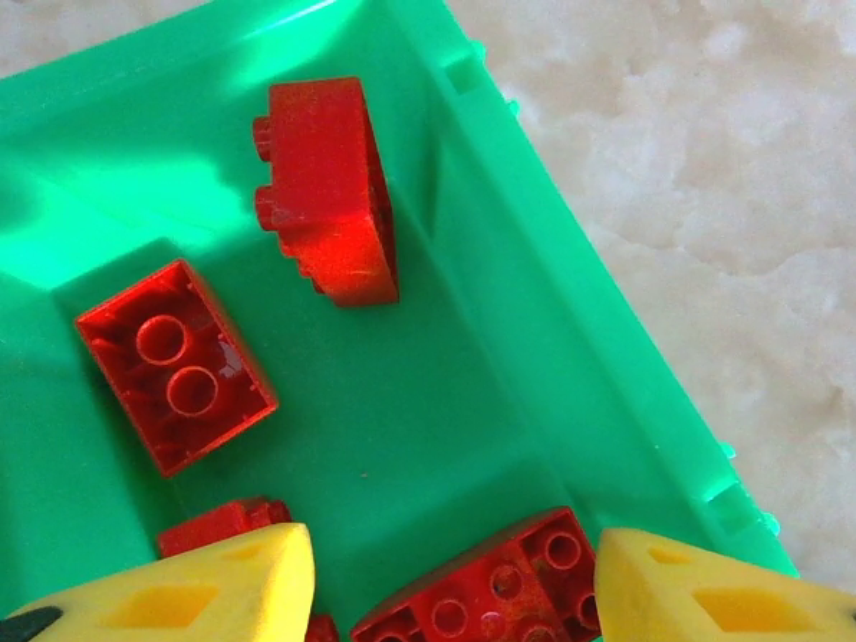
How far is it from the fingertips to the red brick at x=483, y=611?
56 mm.
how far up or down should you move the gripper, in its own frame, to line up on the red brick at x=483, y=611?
Down 48 mm.
